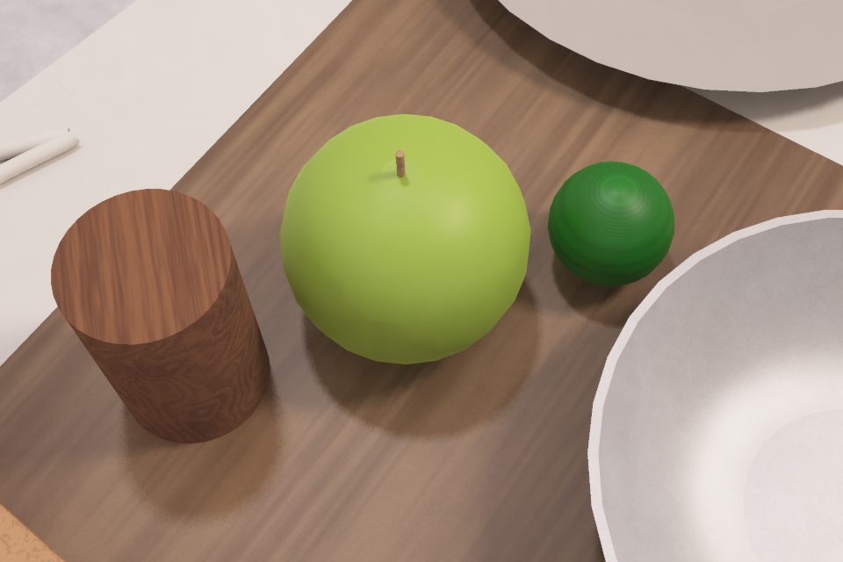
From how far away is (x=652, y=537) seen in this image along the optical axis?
31.9 cm

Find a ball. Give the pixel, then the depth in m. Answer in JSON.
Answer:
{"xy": [611, 224], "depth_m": 0.346}

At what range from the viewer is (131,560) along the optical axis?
0.336 metres

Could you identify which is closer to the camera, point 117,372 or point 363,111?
point 117,372

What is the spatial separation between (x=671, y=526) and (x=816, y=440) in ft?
0.197

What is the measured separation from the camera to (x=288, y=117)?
0.419 m

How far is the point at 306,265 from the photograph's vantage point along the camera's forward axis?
32.2cm

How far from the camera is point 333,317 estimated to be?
325 millimetres

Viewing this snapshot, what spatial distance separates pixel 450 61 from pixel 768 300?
0.160m

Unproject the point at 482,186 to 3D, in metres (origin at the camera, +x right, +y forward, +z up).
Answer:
(0.018, 0.320, 0.028)

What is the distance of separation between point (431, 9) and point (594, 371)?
0.173 meters

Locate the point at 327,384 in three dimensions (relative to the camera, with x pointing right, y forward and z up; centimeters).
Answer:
(-3.2, 36.4, -3.5)

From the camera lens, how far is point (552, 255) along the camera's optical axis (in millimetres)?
387

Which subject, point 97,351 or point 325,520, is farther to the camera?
point 325,520

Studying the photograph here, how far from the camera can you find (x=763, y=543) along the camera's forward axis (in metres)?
0.331

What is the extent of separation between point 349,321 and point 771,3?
237mm

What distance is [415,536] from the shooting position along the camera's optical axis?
1.110 feet

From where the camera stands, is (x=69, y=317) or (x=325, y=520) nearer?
(x=69, y=317)
